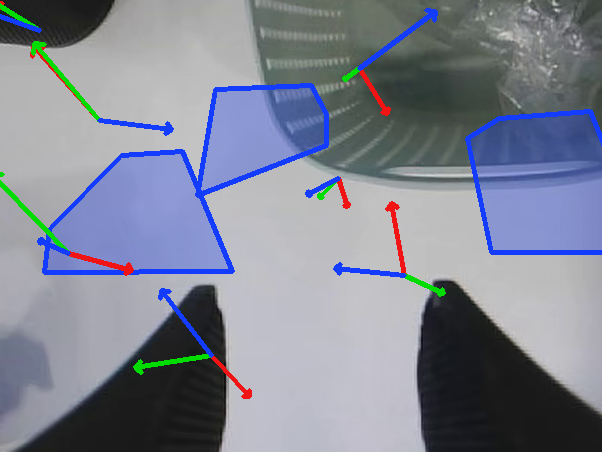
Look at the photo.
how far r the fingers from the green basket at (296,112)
13.8 cm
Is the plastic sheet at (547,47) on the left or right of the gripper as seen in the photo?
right
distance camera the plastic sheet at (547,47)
25.1 cm
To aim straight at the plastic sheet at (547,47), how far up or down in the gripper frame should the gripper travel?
0.5 cm up
